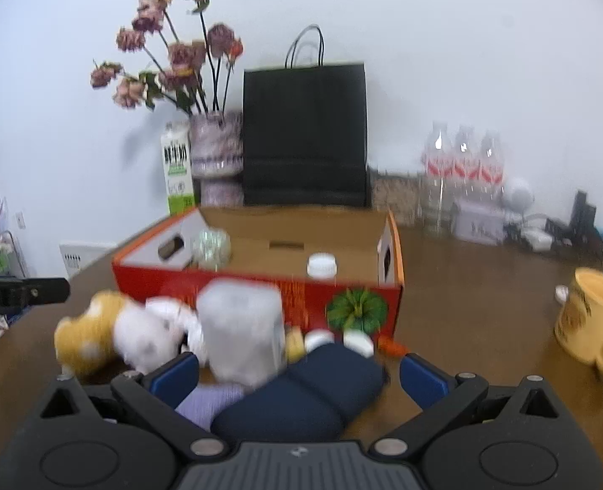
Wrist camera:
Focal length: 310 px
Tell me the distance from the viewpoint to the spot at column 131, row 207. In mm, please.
907 mm

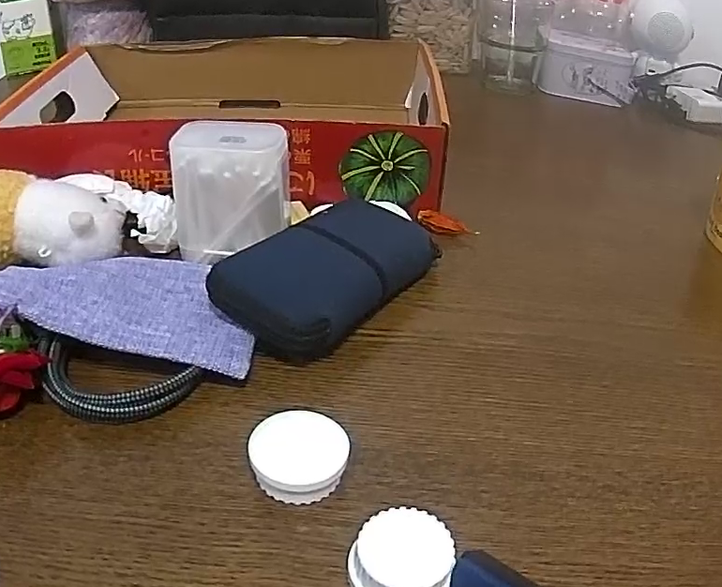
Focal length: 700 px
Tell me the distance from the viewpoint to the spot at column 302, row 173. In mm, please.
458 mm

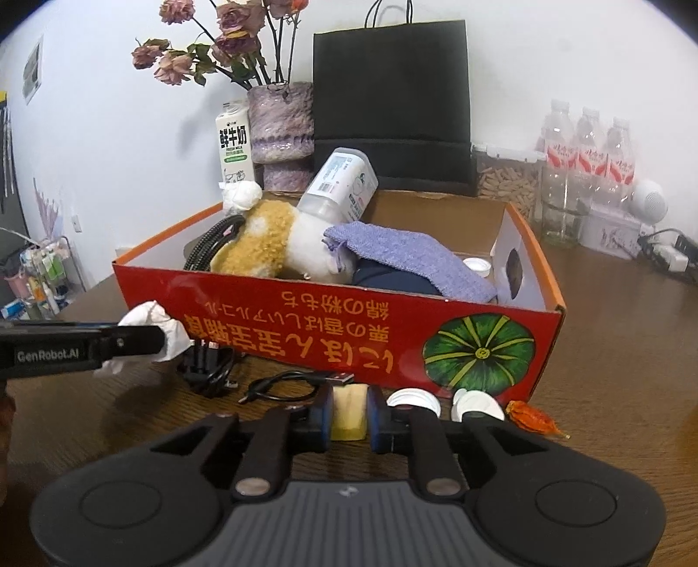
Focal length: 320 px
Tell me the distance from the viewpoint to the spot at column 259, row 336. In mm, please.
202 mm

